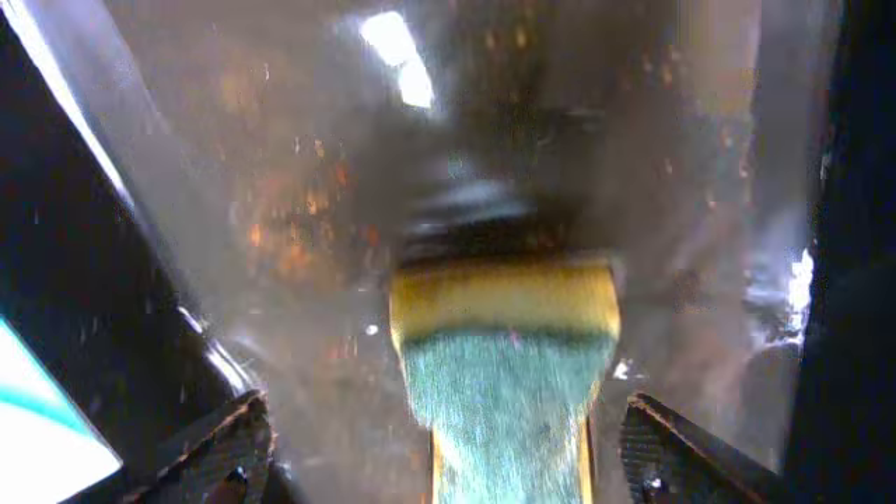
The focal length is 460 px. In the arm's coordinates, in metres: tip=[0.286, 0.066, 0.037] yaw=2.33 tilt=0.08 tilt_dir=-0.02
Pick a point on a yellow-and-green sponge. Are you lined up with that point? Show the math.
Yellow-and-green sponge: pixel (504, 366)
Where the gripper would land: (446, 372)
Error right in the image ≈ 0.013 m
Error up in the image ≈ 0.002 m
Image right, in the arm's axes = (cos(yaw), sin(yaw)) = (cos(2.33), sin(2.33)) = (-0.688, 0.725)
Image up, in the arm's axes = (-sin(yaw), cos(yaw)) = (-0.725, -0.688)
Move = error right × image right + error up × image up = 0.013 × (-0.688, 0.725) + 0.002 × (-0.725, -0.688) = (-0.010, 0.008) m
Target = tip + move = (0.286, 0.066) + (-0.010, 0.008) = (0.276, 0.074) m
Distance to move = √((-0.010)² + 0.008²) = 0.013 m
Lined up (within 0.02 m)? 0.013 < 0.02, so yes
